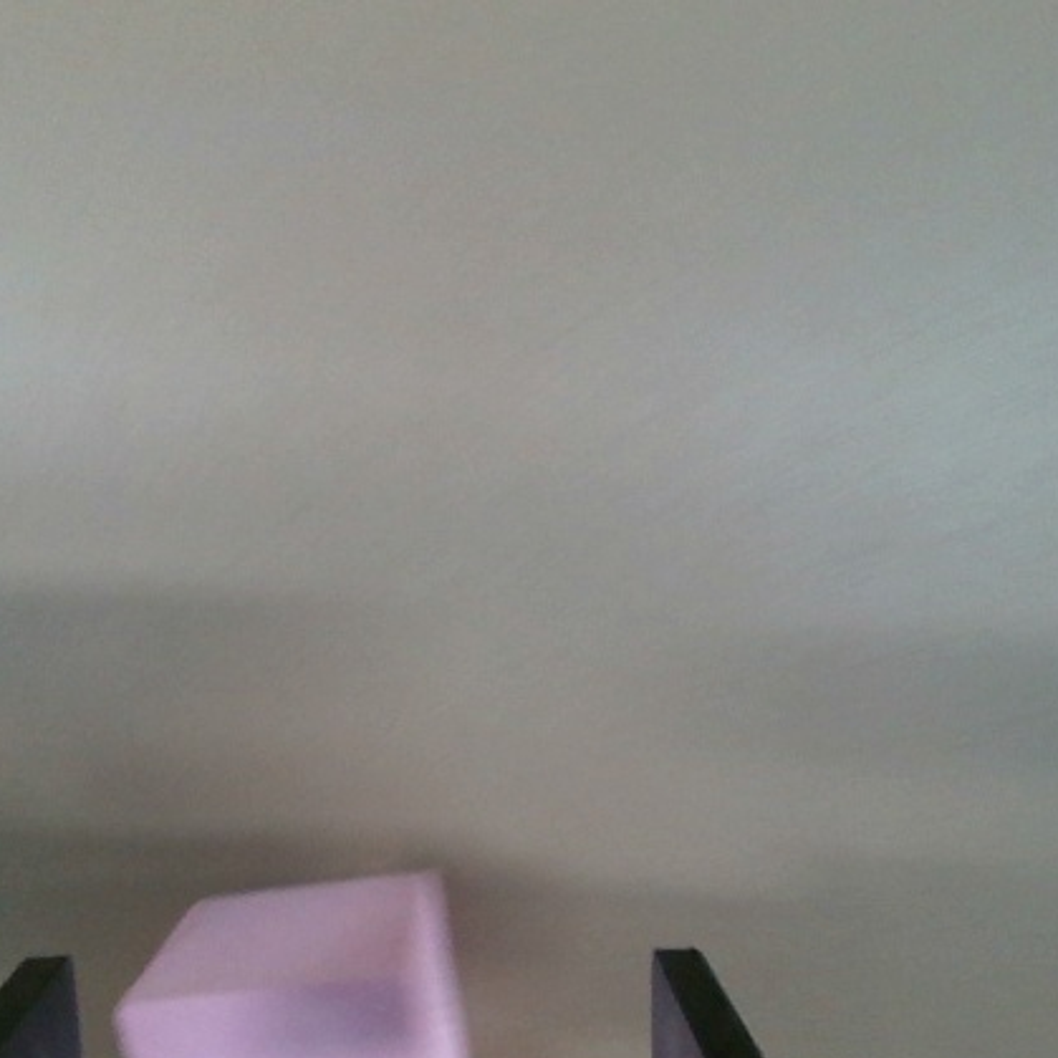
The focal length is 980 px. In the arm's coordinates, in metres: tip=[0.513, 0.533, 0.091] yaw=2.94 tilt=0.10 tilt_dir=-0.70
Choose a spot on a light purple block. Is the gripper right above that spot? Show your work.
Light purple block: pixel (294, 1051)
Where the gripper would land: (379, 933)
Error right in the image ≈ -0.014 m
Error up in the image ≈ -0.016 m
Image right, in the arm's axes = (cos(yaw), sin(yaw)) = (cos(2.94), sin(2.94)) = (-0.980, 0.200)
Image up, in the arm's axes = (-sin(yaw), cos(yaw)) = (-0.200, -0.980)
Move = error right · image right + error up · image up = -0.014 · (-0.980, 0.200) + (-0.016) · (-0.200, -0.980) = (0.017, 0.013) m
Target = tip + move = (0.513, 0.533) + (0.017, 0.013) = (0.530, 0.546) m
Length of the move = √(0.017² + 0.013²) = 0.021 m
Lined up (within 0.02 m)? 0.021 ≥ 0.02, so no
